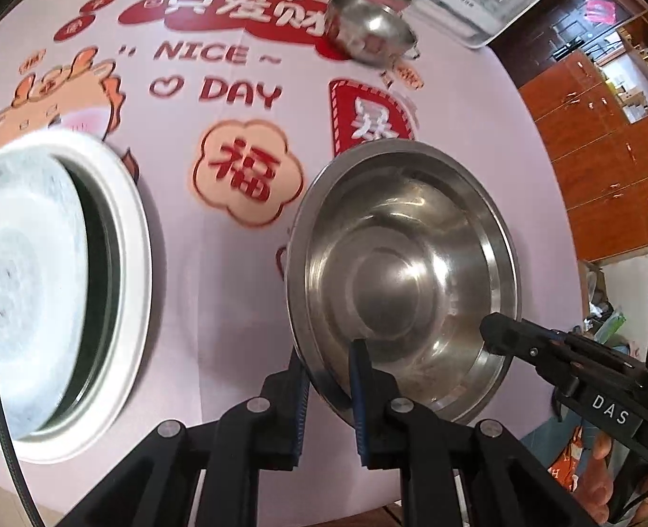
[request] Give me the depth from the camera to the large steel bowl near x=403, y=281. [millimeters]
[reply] 178
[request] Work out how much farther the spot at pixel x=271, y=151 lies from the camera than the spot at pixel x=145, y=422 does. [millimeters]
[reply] 77
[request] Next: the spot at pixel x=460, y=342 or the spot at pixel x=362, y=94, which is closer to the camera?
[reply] spot at pixel x=460, y=342
